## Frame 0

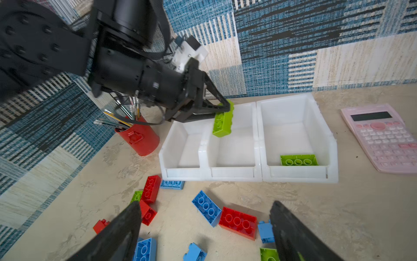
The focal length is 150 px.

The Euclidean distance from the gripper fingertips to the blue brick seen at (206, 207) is 23.9 centimetres.
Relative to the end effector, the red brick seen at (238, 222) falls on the right.
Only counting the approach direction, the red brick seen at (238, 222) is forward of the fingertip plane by 10.6 centimetres.
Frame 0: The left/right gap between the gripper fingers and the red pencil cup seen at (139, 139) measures 20.7 centimetres to the left.
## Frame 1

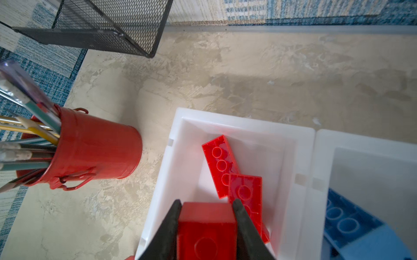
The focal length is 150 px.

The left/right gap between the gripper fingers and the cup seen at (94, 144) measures 14.3 centimetres to the left.
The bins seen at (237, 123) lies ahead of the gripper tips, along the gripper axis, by 5.0 centimetres.
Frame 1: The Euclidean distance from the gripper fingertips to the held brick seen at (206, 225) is 2.5 centimetres.
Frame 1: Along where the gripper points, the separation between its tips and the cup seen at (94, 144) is 10.1 centimetres.
